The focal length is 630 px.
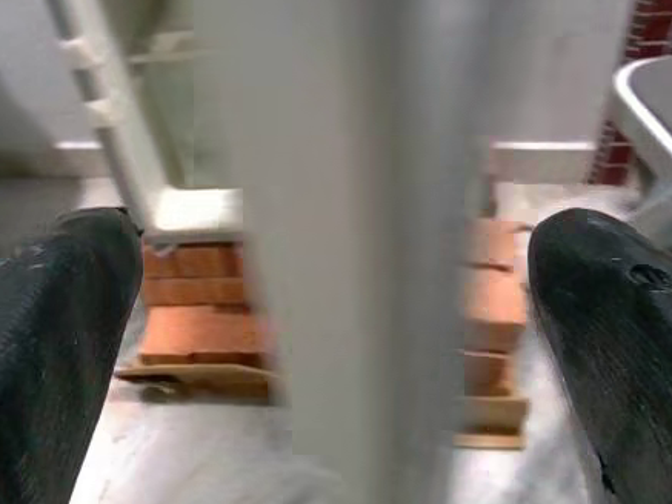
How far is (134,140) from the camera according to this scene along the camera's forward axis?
0.738m

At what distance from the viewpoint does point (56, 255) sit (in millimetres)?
74

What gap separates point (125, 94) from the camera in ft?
2.326

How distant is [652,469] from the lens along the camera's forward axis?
0.241 ft

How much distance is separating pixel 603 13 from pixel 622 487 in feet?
3.339

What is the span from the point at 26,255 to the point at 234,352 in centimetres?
83.7

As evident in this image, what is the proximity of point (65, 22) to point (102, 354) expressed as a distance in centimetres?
63.3

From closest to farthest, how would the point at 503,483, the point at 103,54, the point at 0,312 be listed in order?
the point at 0,312, the point at 103,54, the point at 503,483

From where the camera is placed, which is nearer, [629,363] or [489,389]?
[629,363]

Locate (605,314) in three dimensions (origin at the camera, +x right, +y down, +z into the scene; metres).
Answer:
(0.034, 0.008, 0.081)

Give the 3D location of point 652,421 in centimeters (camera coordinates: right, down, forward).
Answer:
(3.5, 1.9, 7.3)

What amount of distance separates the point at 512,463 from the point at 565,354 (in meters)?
0.808

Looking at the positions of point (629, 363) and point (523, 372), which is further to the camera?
point (523, 372)

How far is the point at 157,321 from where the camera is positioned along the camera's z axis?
0.938 meters

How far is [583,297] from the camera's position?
8.6 centimetres

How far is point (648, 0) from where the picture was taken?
92.0cm

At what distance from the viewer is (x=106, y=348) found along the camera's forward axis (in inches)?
3.36

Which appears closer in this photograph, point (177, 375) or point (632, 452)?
point (632, 452)

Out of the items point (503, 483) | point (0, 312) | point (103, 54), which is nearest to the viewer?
point (0, 312)

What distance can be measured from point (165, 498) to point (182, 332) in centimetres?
22.4

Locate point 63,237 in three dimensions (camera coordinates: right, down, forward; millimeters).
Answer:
(-36, -2, 80)

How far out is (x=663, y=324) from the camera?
0.230 ft

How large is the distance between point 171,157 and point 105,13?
0.734 ft
